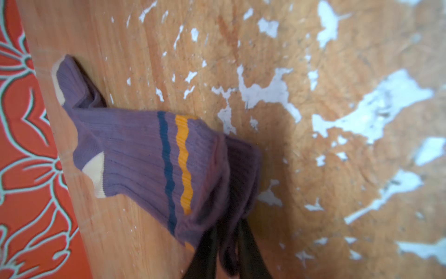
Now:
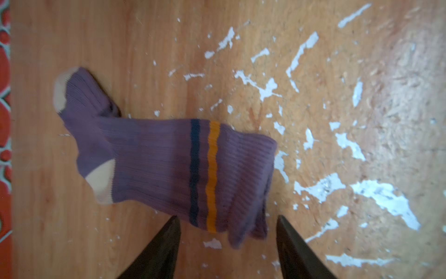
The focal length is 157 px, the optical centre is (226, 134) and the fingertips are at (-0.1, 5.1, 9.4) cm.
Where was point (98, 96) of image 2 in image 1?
[79, 84]
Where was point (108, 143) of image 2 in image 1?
[94, 135]
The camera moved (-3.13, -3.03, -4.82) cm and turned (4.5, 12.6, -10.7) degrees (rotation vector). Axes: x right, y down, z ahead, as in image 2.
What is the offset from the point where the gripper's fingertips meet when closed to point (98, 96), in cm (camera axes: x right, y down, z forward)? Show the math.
Match in image 1: (79, 84)
Lens distortion: small
Without the rotation = (79, 84) rotated by (-4.5, -12.6, 10.7) degrees = (19, 49)
Shift in x = 19 - 98 = -79 px
Pixels from centre = 19 - 226 = -207 px
Depth = (focal length × move right - pixels from centre × move ahead) / shift = (157 × (-3.13) - (-207) × (-4.82)) / (-79) = (-491.41 - 997.74) / (-79) = -1489.15 / (-79) = 18.9 cm
Right of the camera ≈ -15.6 cm
Down from the camera ≈ -4.3 cm
From the fingertips = (right, down, depth) - fingertips = (-15.6, -4.3, 18.9) - (-0.1, 5.1, 9.4) = (-15.5, -9.4, 9.5) cm
Between the fingers? no
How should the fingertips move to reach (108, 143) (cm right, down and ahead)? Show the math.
Match in image 1: (94, 135)
Lens distortion: small
Without the rotation = (94, 135) rotated by (-4.5, -12.6, 10.7) degrees = (23, 115)
Shift in x = 23 - 108 = -85 px
Pixels from centre = 23 - 226 = -203 px
Depth = (focal length × move right - pixels from centre × move ahead) / shift = (157 × (-3.13) - (-203) × (-4.82)) / (-85) = (-491.41 - 978.46) / (-85) = -1469.87 / (-85) = 17.3 cm
Right of the camera = (x - centre x) × depth / focal length = (108 - 226) × 17.3 / 157 = -13.0 cm
Down from the camera = (y - centre y) × depth / focal length = (143 - 134) × 17.3 / 157 = 1.0 cm
From the fingertips = (right, down, depth) - fingertips = (-13.0, 1.0, 17.3) - (-0.1, 5.1, 9.4) = (-12.9, -4.1, 7.9) cm
Between the fingers? no
